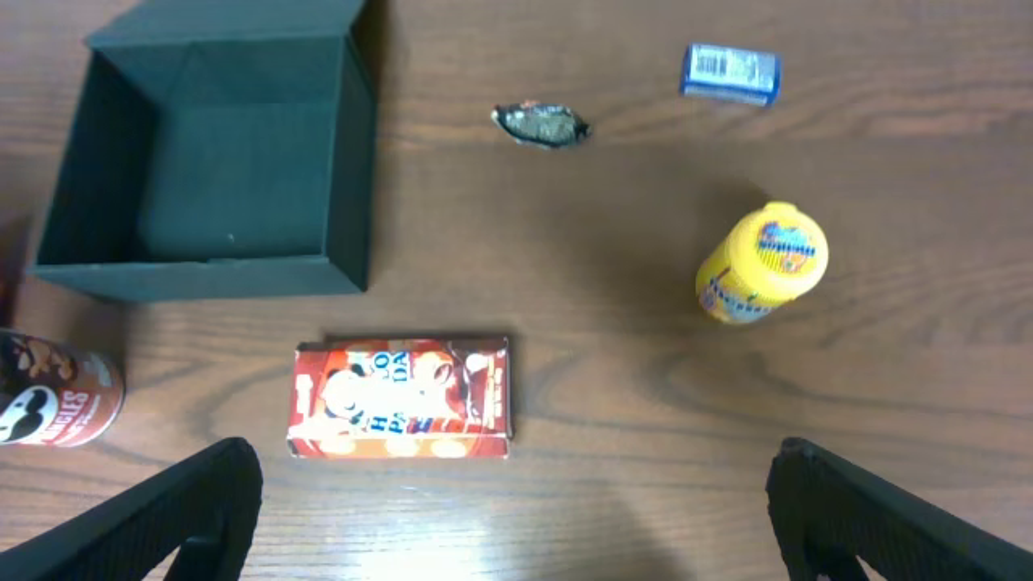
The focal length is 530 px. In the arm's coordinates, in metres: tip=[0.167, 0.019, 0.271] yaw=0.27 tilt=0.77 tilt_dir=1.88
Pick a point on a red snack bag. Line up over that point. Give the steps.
Red snack bag: at (396, 397)
Where the gripper would land: (527, 476)
Gap right in the image ≈ -0.083 m
Gap up in the image ≈ 0.047 m
Image right, in the arm's axes = (cos(yaw), sin(yaw)) = (cos(0.27), sin(0.27)) = (0.964, 0.267)
Image up, in the arm's axes = (-sin(yaw), cos(yaw)) = (-0.267, 0.964)
Move = gap right × image right + gap up × image up = -0.083 × (0.964, 0.267) + 0.047 × (-0.267, 0.964) = (-0.093, 0.023) m
New position = tip + move = (0.167, 0.019) + (-0.093, 0.023) = (0.074, 0.042) m
Length of the move = √((-0.093)² + 0.023²) = 0.096 m
Lined up to begin with (within 0.02 m)? 0.096 ≥ 0.02, so no
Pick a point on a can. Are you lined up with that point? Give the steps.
Can: at (765, 265)
Where the gripper would land: (527, 476)
Gap right in the image ≈ 0.141 m
Gap up in the image ≈ 0.119 m
Image right, in the arm's axes = (cos(yaw), sin(yaw)) = (cos(0.27), sin(0.27)) = (0.964, 0.267)
Image up, in the arm's axes = (-sin(yaw), cos(yaw)) = (-0.267, 0.964)
Move = gap right × image right + gap up × image up = 0.141 × (0.964, 0.267) + 0.119 × (-0.267, 0.964) = (0.104, 0.152) m
New position = tip + move = (0.167, 0.019) + (0.104, 0.152) = (0.271, 0.171) m
Length of the move = √(0.104² + 0.152²) = 0.184 m
Lined up (within 0.02 m)? 0.184 ≥ 0.02, so no
